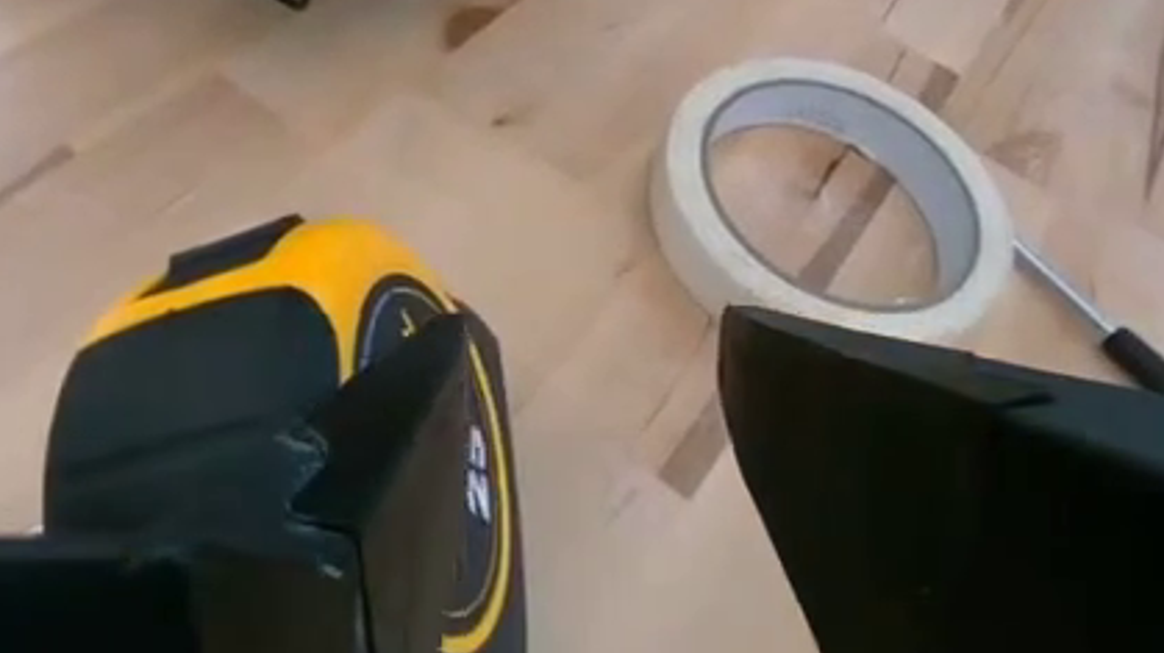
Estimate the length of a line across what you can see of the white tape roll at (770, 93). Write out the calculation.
Real span ≈ 10.3 cm
Edges: (653, 172), (1008, 220)
Span in the image = √((1008 − 653)² + (220 − 172)²) = 358 px
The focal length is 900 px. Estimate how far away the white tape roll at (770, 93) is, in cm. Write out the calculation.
Depth = focal length × real span / span in the image = 900 × 10.3 / 358 = 25.9 cm
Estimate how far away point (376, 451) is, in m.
0.07
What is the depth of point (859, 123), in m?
0.28
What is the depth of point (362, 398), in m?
0.08
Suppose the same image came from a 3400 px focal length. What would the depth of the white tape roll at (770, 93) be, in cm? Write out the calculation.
Depth = focal length × real span / span in the image = 3400 × 10.3 / 358 = 97.8 cm
